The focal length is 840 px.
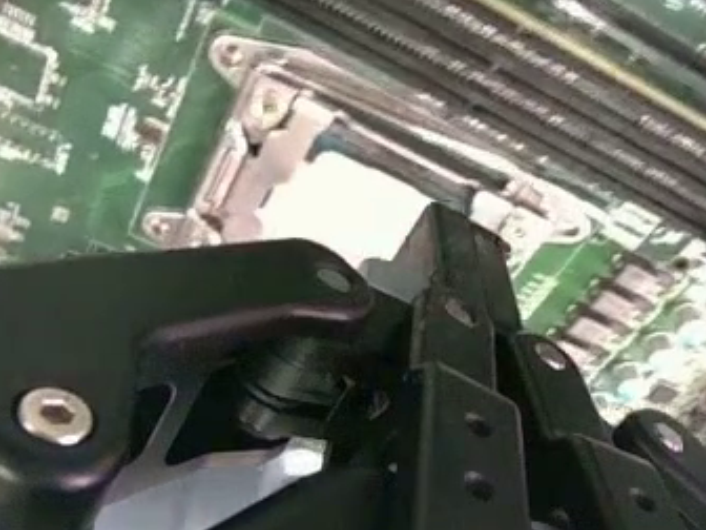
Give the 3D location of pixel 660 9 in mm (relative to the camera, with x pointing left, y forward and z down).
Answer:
(-67, 178, -55)

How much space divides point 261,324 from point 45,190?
15.0 cm

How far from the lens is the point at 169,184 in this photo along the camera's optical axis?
22.3cm

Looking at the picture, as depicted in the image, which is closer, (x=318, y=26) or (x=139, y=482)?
(x=139, y=482)

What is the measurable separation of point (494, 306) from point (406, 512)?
0.065 meters

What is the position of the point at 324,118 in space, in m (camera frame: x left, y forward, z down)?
(0.006, 0.199, -0.034)

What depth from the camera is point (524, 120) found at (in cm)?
19.5

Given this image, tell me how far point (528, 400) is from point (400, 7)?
10.3cm

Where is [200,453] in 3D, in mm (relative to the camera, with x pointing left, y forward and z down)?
(19, 105, 24)

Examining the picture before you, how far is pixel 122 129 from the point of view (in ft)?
0.706

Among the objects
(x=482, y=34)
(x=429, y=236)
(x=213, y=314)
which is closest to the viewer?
(x=213, y=314)

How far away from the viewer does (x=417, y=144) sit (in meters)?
0.204

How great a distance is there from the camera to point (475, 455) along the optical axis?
0.088 meters

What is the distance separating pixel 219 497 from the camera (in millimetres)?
252

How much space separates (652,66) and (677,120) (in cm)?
3.4

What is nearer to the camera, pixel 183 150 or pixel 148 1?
pixel 148 1

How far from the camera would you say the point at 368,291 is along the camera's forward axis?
0.120m

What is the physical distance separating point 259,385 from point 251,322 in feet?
0.042

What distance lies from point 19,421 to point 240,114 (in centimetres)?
14.0

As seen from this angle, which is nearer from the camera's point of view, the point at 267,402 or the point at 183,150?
the point at 267,402

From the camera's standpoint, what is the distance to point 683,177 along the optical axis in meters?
0.199

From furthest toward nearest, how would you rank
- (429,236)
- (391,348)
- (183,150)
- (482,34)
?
(183,150)
(482,34)
(429,236)
(391,348)

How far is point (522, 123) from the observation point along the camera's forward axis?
0.195 m
